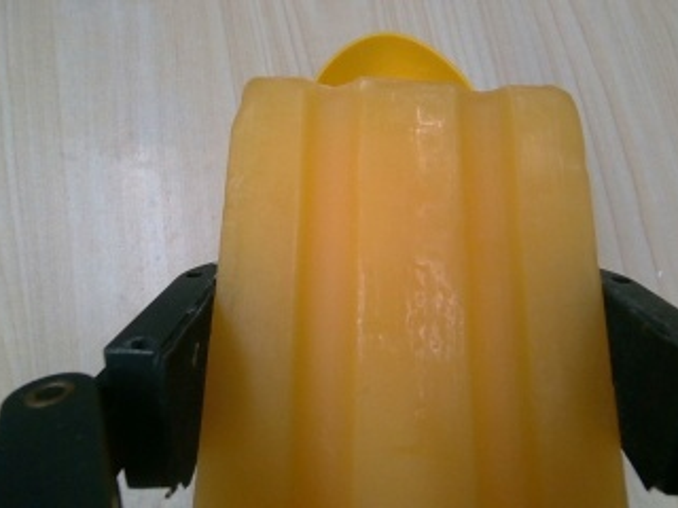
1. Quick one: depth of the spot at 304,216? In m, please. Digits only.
0.079
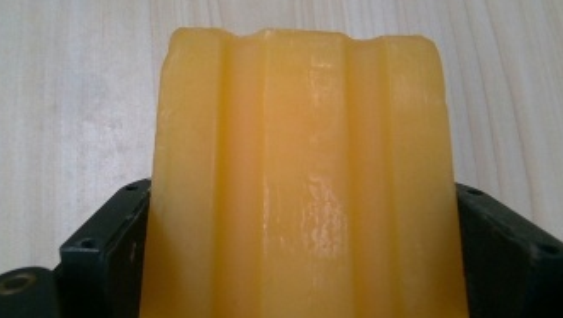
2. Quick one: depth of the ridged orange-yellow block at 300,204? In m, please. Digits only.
0.076
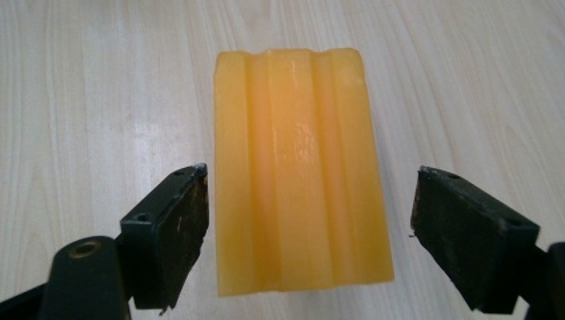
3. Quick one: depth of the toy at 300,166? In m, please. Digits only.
0.123
